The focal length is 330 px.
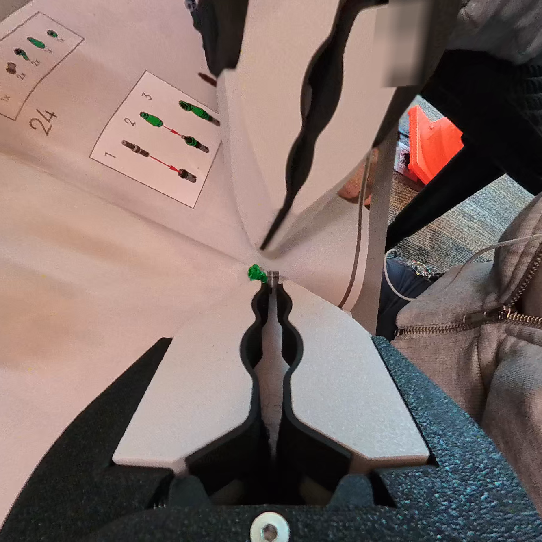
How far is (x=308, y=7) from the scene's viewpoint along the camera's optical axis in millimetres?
102

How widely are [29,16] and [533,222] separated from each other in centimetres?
26.6

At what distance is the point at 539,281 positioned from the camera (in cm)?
18.0

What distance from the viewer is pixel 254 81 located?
10.1cm

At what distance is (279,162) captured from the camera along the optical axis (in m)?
0.111

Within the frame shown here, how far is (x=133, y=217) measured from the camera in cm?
13.4

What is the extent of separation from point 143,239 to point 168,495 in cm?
9.9

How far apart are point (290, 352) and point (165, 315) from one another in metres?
0.054

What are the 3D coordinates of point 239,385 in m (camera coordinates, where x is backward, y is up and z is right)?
(-0.077, -0.029, -0.008)

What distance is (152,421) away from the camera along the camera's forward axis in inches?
2.68

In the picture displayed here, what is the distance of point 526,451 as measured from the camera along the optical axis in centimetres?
13.8

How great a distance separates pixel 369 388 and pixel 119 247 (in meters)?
0.103

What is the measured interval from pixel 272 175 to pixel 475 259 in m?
0.250

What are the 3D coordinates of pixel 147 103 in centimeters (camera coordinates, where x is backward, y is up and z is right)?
(-15.5, 7.2, -5.5)

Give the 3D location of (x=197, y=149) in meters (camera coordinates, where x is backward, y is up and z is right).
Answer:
(-0.157, 0.054, -0.034)

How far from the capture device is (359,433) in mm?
65

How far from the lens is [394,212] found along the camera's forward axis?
4.212ft
